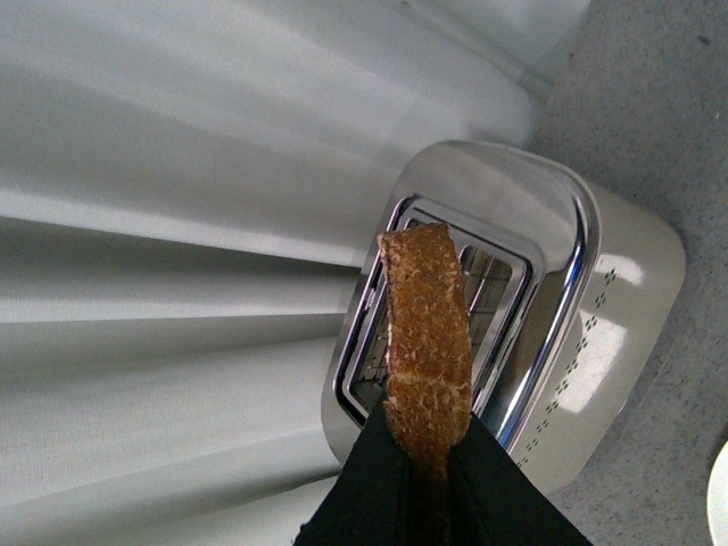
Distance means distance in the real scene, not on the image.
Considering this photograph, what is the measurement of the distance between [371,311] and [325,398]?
8.6cm

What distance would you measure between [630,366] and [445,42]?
0.979 feet

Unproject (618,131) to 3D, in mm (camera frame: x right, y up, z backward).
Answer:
(216, 126, -383)

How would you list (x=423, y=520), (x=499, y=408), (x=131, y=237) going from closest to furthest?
(x=423, y=520), (x=499, y=408), (x=131, y=237)

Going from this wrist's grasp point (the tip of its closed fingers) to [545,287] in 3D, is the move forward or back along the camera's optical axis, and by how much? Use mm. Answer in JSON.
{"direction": "forward", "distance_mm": 130}

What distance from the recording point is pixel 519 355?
0.237 m

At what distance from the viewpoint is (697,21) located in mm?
345

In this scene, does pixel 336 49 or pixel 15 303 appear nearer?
pixel 15 303

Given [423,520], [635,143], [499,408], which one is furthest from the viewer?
[635,143]

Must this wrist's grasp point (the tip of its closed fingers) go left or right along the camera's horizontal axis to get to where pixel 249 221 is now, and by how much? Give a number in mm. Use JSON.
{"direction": "left", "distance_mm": 95}

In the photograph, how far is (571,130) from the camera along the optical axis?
1.364 ft

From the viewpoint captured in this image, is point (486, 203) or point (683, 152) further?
point (683, 152)

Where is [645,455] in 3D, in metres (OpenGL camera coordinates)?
(0.217, -0.137, -0.347)

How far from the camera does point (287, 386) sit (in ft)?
1.306

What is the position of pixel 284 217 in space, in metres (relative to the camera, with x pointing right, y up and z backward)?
(-0.065, 0.049, -0.368)

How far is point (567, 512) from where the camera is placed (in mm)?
390

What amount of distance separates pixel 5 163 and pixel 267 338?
225 mm

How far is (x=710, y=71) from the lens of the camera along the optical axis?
336 mm

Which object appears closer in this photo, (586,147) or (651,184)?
(651,184)

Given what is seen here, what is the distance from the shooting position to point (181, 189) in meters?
0.317

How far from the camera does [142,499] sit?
0.412 meters

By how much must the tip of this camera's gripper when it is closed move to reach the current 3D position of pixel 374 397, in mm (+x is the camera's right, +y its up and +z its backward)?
(0, -66, -235)

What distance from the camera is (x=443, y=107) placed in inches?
15.28

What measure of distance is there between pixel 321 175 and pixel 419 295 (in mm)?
328

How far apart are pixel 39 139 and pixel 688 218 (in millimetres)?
444

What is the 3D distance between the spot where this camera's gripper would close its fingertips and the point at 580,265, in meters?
0.158

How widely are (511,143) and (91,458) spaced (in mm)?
449
